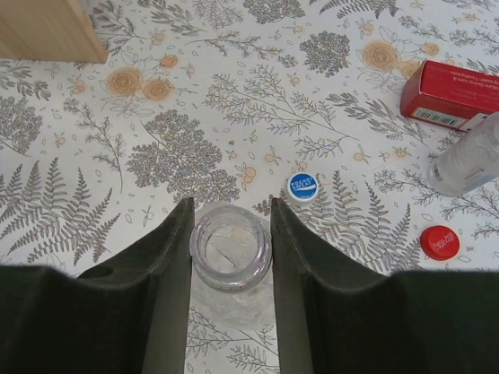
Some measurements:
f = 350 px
### How far into the scene is the red box, counting from the camera?
A) 566 mm
B) 316 mm
B

### Looking at the picture, what's the actual width of the small red cap?
A) 15 mm
B) 32 mm
B

### What's the distance from my viewpoint to the bottle at column 492, row 149?
A) 100 mm
B) 396 mm
C) 250 mm
D) 158 mm
C

